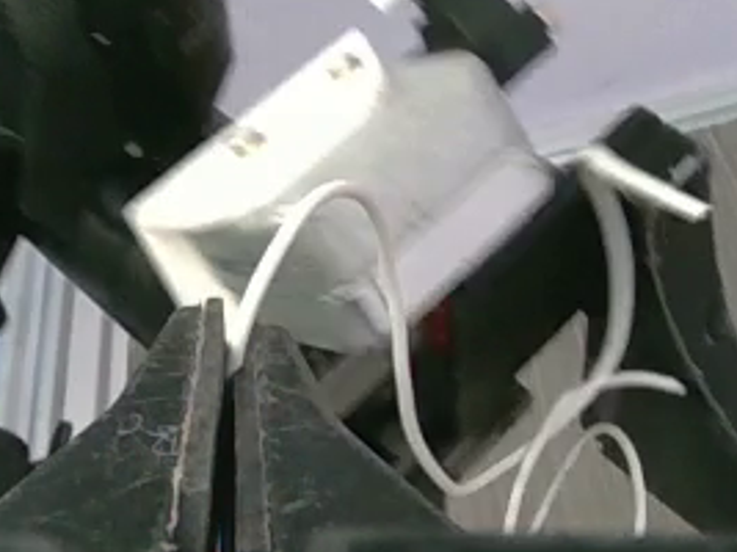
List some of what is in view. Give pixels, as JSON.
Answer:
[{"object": "white cable", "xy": [398, 340]}]

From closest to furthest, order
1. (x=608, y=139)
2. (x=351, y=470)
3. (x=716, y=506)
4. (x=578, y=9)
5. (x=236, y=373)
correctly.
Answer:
1. (x=351, y=470)
2. (x=236, y=373)
3. (x=608, y=139)
4. (x=716, y=506)
5. (x=578, y=9)

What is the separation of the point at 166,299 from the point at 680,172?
10.8cm

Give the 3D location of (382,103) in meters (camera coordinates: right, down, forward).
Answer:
(0.002, -0.027, 0.188)

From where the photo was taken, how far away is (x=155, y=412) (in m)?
0.11

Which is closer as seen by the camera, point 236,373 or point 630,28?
point 236,373

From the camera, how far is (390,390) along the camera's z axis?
8.79 inches

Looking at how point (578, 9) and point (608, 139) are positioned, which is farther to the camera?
point (578, 9)

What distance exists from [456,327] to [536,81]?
0.57 metres

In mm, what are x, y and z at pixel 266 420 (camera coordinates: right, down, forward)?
(-9, 13, 105)

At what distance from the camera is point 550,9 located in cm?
73.1

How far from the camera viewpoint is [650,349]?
0.26 m

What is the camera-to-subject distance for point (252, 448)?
0.326 feet

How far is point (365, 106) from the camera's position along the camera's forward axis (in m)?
0.19

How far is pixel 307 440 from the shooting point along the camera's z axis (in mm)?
101

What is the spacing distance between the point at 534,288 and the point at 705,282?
39mm

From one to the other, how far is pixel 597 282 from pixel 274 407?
0.16 meters

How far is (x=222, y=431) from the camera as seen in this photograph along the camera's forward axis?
0.11 metres
